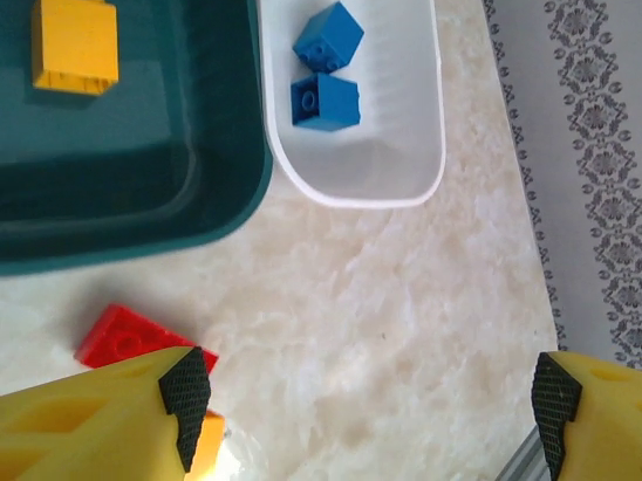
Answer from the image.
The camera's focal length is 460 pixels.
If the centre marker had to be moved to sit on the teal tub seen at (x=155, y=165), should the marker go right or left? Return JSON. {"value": "left"}
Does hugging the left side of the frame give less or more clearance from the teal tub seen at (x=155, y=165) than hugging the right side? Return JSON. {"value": "less"}
